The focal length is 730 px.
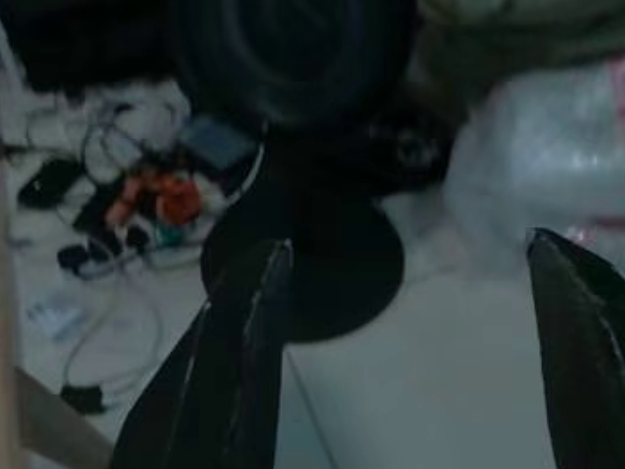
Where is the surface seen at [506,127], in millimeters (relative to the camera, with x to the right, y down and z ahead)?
(279, -154, 1019)

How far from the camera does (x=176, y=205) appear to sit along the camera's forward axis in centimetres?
119.5

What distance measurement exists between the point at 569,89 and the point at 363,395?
0.525m

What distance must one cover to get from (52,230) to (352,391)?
57.1 cm

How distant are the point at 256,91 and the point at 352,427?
44.2 cm

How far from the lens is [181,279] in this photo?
3.685ft

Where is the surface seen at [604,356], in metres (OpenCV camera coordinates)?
(0.032, 0.013, 0.080)

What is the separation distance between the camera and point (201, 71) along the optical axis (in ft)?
2.611

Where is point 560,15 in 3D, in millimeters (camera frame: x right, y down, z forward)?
(343, -303, 966)

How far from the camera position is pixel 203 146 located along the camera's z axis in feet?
4.310

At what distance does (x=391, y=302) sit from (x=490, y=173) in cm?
23.9

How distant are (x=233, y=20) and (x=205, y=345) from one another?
0.770 metres

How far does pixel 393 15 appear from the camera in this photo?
2.822 feet

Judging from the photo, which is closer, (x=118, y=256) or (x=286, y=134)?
(x=286, y=134)

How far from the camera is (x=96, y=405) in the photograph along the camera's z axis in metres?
0.978

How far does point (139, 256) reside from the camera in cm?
115.6

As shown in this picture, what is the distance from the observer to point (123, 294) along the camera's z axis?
3.645ft

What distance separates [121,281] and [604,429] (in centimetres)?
109.7

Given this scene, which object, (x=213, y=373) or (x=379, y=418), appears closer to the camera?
(x=213, y=373)

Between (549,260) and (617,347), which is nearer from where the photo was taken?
(617,347)

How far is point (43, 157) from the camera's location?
1.350 metres

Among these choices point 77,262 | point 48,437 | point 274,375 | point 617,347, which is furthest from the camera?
point 77,262

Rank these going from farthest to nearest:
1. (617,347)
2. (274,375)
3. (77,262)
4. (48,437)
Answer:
(77,262)
(48,437)
(274,375)
(617,347)
